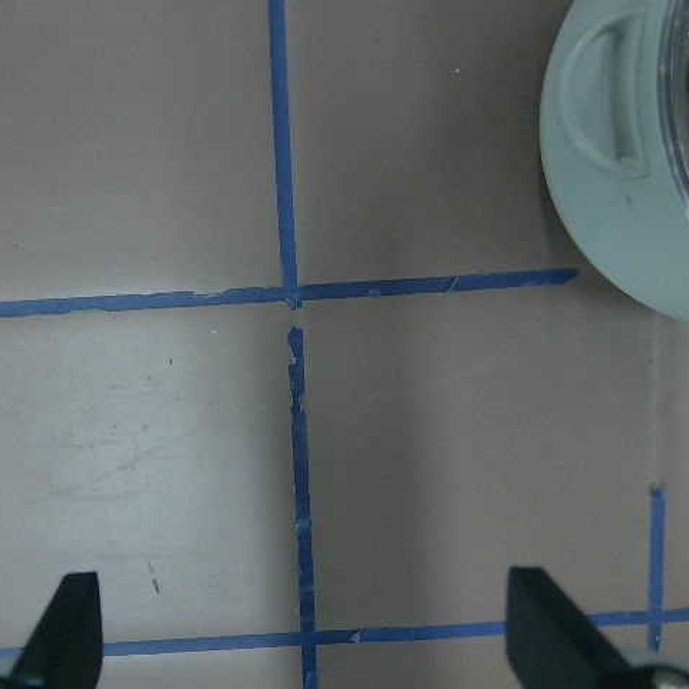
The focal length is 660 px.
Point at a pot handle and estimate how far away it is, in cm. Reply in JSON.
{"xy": [597, 79], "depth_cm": 33.9}
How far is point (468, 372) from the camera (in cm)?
43.5
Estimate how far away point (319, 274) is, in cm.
42.7
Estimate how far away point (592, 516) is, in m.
0.448
